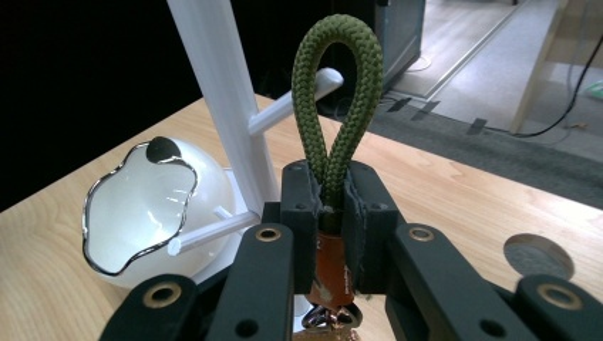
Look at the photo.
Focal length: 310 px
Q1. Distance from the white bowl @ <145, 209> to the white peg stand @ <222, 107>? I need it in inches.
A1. 9.8 inches

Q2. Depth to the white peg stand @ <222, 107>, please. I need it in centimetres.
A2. 12.3 centimetres

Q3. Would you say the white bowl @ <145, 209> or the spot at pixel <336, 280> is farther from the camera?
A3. The white bowl @ <145, 209>

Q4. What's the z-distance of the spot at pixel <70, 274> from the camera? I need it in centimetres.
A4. 32.3 centimetres

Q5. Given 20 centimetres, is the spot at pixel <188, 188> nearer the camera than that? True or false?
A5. False

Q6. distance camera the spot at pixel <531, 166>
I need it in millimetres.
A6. 1226 millimetres

